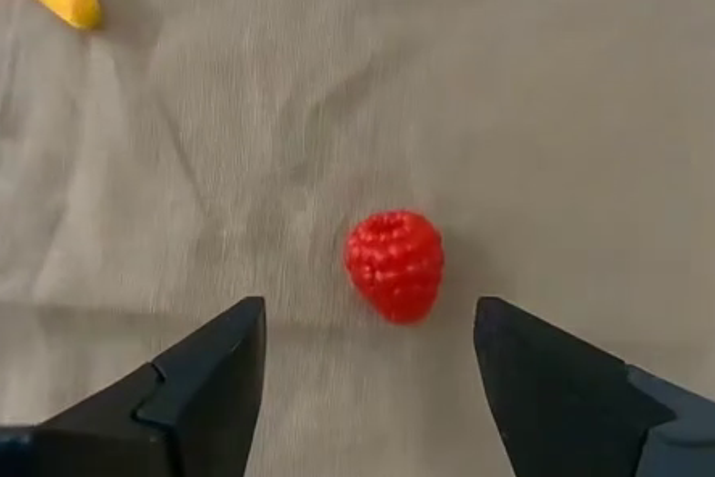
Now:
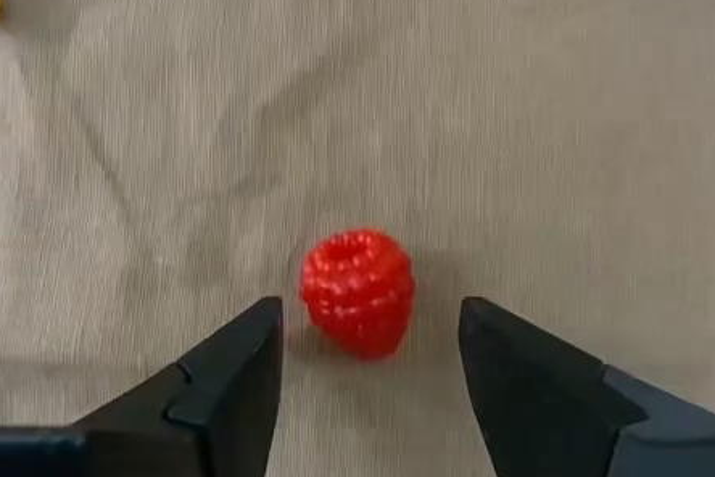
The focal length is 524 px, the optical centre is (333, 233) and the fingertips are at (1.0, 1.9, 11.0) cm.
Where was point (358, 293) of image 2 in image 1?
[395, 261]
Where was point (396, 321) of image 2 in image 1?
[428, 288]
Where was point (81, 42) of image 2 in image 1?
[165, 47]
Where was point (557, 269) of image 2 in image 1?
[574, 253]
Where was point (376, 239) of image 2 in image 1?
[412, 217]
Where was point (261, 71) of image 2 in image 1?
[316, 73]
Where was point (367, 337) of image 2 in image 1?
[402, 301]
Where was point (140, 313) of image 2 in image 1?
[207, 274]
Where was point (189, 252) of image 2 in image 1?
[249, 225]
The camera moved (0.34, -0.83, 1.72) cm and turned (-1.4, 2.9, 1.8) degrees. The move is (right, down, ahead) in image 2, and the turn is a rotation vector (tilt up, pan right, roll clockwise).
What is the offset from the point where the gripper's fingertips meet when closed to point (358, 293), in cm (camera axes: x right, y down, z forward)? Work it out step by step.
Match in image 1: (395, 261)
Lens distortion: small
Corrected for the turn = (395, 261) rotated by (1.4, -2.9, -1.8) degrees = (369, 247)
Disparity in y = 247 - 293 = -46 px
Pixels from centre = 247 - 233 = 14 px
Depth = (focal length * move down - pixels from centre * move ahead) / disparity = (524 * (-0.83) - 14 * 1.72) / (-46) = (-434.92 - 24.08) / (-46) = -459 / (-46) = 10.0 cm
Right of the camera = (x - centre x) * depth / focal length = (358 - 333) * 10.0 / 524 = 0.5 cm
Down from the camera = (y - centre y) * depth / focal length = (293 - 233) * 10.0 / 524 = 1.1 cm
From the fingertips = (right, down, depth) - fingertips = (0.5, 1.1, 10.0) - (1.0, 1.9, 11.0) = (-0.5, -0.8, -1.0) cm
Between the fingers? maybe
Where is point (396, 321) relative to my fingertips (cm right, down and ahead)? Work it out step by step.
Match in image 1: (428, 288)
Lens distortion: small
Corrected for the turn = (428, 288) rotated by (1.4, -2.9, -1.8) degrees = (402, 272)
Disparity in y = 272 - 321 = -49 px
Pixels from centre = 272 - 233 = 39 px
Depth = (focal length * move down - pixels from centre * move ahead) / disparity = (524 * (-0.83) - 39 * 1.72) / (-49) = (-434.92 - 67.08) / (-49) = -502 / (-49) = 10.2 cm
Right of the camera = (x - centre x) * depth / focal length = (396 - 333) * 10.2 / 524 = 1.2 cm
Down from the camera = (y - centre y) * depth / focal length = (321 - 233) * 10.2 / 524 = 1.7 cm
From the fingertips = (right, down, depth) - fingertips = (1.2, 1.7, 10.2) - (1.0, 1.9, 11.0) = (0.2, -0.2, -0.8) cm
Between the fingers? yes
